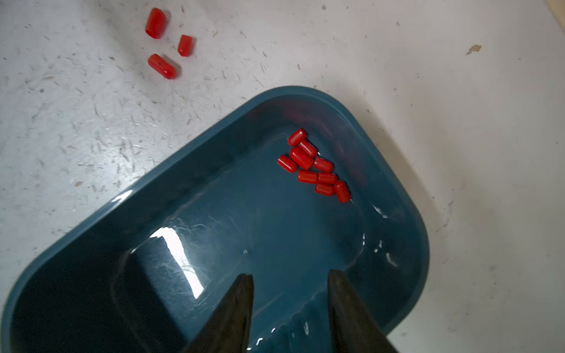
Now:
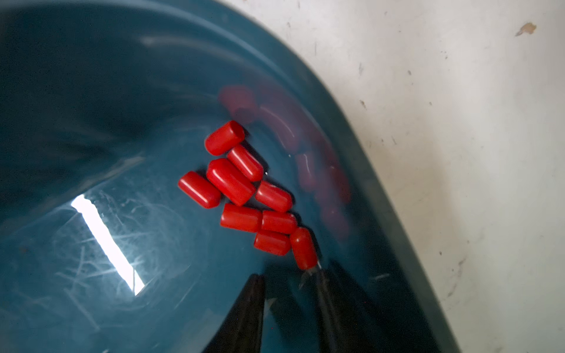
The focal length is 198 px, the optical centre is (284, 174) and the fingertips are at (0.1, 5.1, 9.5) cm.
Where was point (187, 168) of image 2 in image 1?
[277, 154]
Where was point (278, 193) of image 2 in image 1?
[325, 161]
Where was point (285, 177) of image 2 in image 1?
[328, 154]
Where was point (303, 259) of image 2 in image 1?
[342, 197]
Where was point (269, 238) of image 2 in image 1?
[323, 186]
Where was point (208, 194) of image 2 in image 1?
[291, 164]
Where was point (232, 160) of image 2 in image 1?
[301, 147]
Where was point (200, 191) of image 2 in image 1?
[287, 163]
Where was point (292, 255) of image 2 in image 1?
[335, 195]
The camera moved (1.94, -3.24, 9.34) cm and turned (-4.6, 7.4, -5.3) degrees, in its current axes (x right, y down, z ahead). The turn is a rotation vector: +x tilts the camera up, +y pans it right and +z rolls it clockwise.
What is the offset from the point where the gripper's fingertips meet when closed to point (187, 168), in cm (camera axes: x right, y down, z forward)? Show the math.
In image 1: (277, 154)
Lens distortion: small
Corrected for the turn = (277, 154) rotated by (4.6, -7.4, 5.3) degrees = (254, 136)
Shift in x = 254 - 187 = 67 px
Pixels from centre = 254 - 284 = -30 px
Depth = (focal length · move right - pixels from centre · move ahead) / shift = (198 · 1.94 - (-30) · 9.34) / 67 = (384.12 - (-280.2)) / 67 = 664.32 / 67 = 9.9 cm
Right of the camera = (x - centre x) · depth / focal length = (187 - 284) · 9.9 / 198 = -4.9 cm
Down from the camera = (y - centre y) · depth / focal length = (168 - 174) · 9.9 / 198 = -0.3 cm
Offset = (right, down, depth) - fingertips = (-4.9, -0.3, 9.9) - (0.1, 5.1, 9.5) = (-5.0, -5.4, 0.4) cm
Between the fingers? no
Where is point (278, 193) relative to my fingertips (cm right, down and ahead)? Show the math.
In image 1: (325, 161)
Lens distortion: small, but non-square pixels can throw off triangulation
Depth by eye ≈ 9.6 cm
Right of the camera = (x - centre x) · depth / focal length = (278 - 284) · 9.6 / 198 = -0.3 cm
Down from the camera = (y - centre y) · depth / focal length = (193 - 174) · 9.6 / 198 = 0.9 cm
Offset = (right, down, depth) - fingertips = (-0.3, 0.9, 9.6) - (0.1, 5.1, 9.5) = (-0.4, -4.2, 0.1) cm
Between the fingers? no
